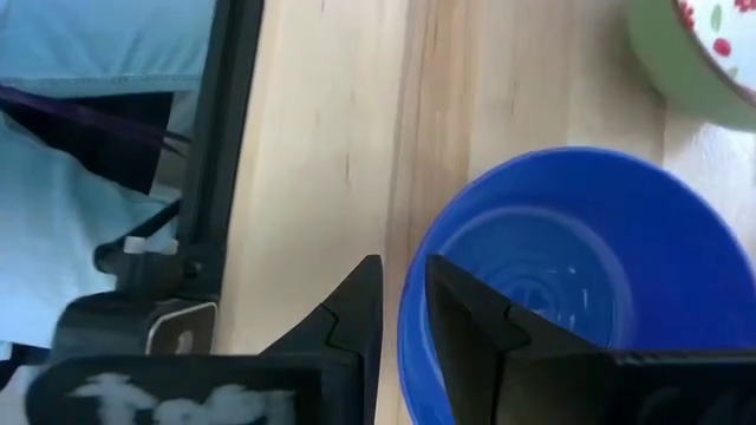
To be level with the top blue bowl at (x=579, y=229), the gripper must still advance 46 millimeters.
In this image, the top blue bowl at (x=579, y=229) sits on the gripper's right.
